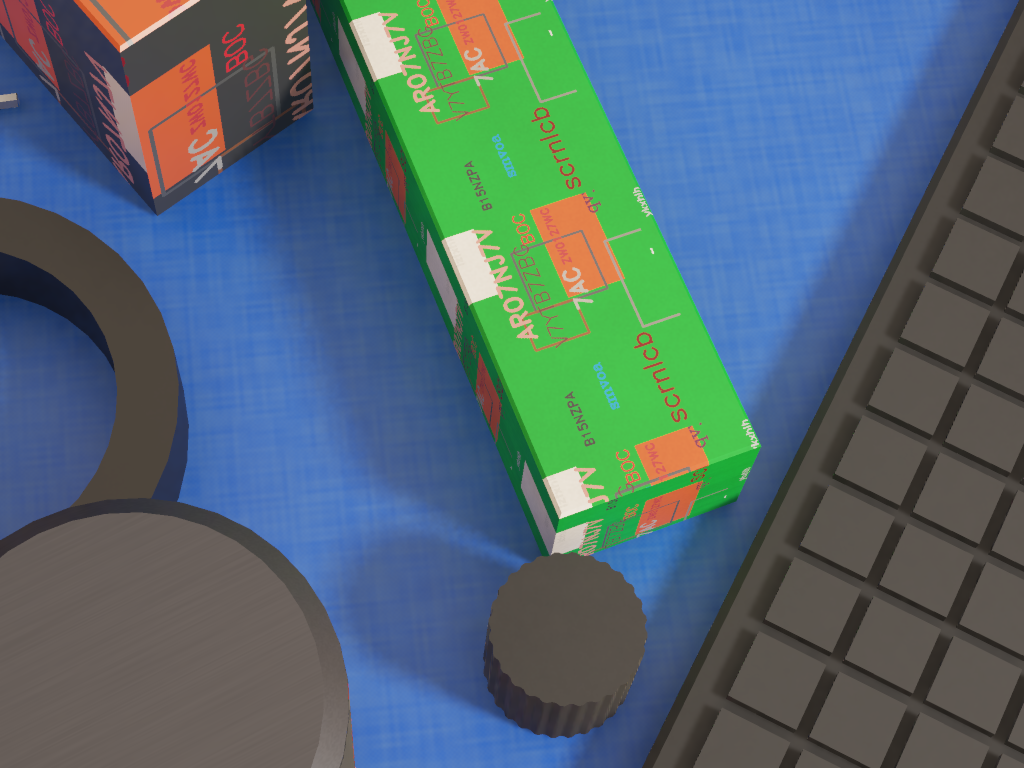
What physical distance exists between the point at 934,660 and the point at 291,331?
0.165 metres

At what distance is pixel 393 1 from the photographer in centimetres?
47.8

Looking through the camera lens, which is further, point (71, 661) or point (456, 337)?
point (456, 337)

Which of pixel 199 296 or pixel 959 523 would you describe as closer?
pixel 959 523

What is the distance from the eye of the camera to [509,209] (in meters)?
0.458

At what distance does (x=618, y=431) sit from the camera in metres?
0.439

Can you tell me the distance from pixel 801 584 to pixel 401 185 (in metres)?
0.130

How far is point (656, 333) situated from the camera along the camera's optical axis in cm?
44.8

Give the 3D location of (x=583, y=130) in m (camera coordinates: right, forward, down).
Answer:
(0.016, 0.467, -0.057)

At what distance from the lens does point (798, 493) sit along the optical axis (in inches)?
18.10

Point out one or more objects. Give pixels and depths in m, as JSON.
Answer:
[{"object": "cap", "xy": [563, 644], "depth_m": 0.428}]

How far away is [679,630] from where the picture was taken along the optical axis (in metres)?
0.461

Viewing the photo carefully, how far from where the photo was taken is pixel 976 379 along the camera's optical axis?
0.473 metres

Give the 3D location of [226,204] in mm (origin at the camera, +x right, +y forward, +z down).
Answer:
(-69, 496, -43)

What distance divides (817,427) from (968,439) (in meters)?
0.034

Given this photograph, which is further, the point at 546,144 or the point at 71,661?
the point at 546,144

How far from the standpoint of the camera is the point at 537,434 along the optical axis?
438 millimetres

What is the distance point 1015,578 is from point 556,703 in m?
0.107
